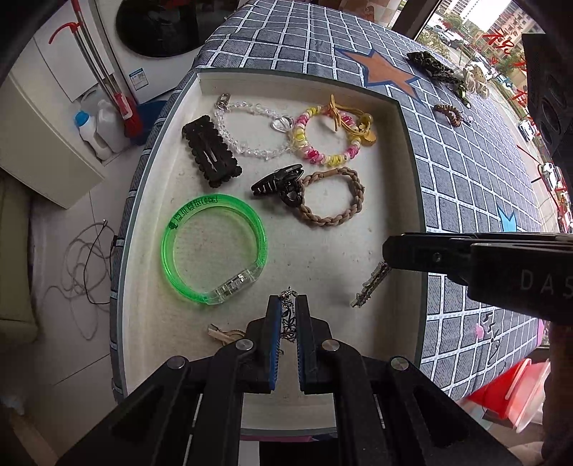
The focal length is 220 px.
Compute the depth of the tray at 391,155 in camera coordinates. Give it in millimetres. The camera is 192 mm from the tray at 391,155.
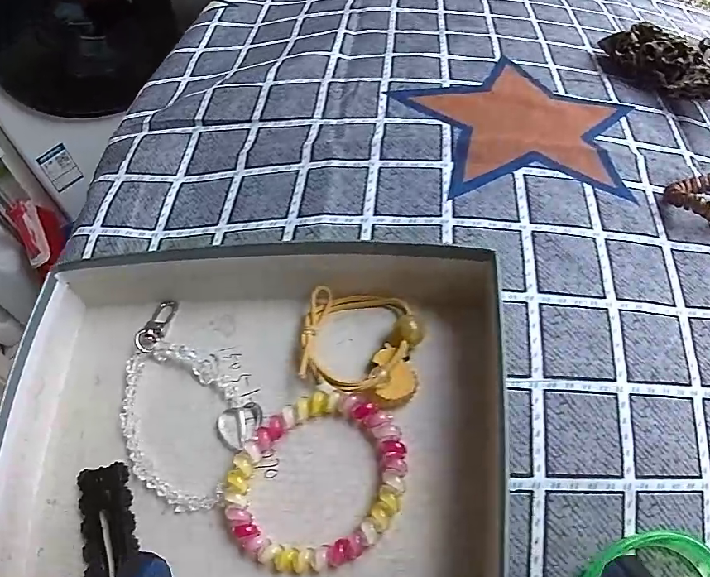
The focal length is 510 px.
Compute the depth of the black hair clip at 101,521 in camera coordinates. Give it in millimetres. The camera is 177 mm from the black hair clip at 101,521.
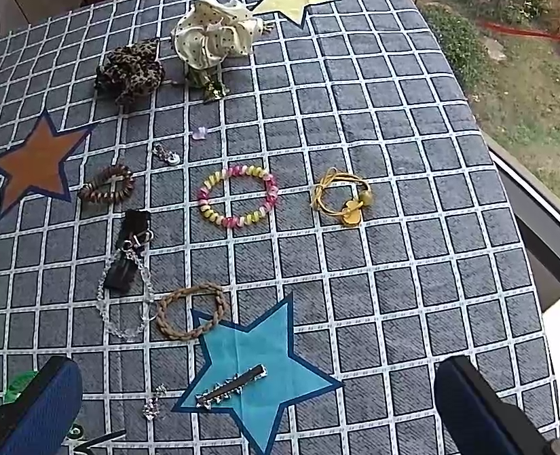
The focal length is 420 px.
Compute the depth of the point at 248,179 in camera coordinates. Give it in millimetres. The camera is 402 mm from the point at 248,179.
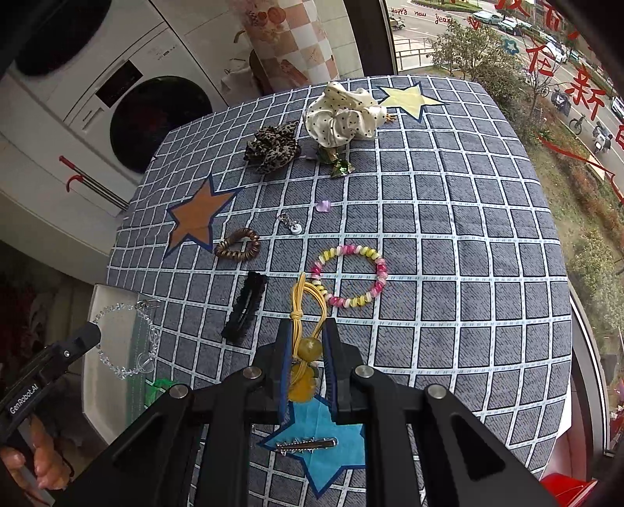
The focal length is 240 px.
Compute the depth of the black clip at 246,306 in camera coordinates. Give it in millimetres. The camera is 254 mm from the black clip at 246,306.
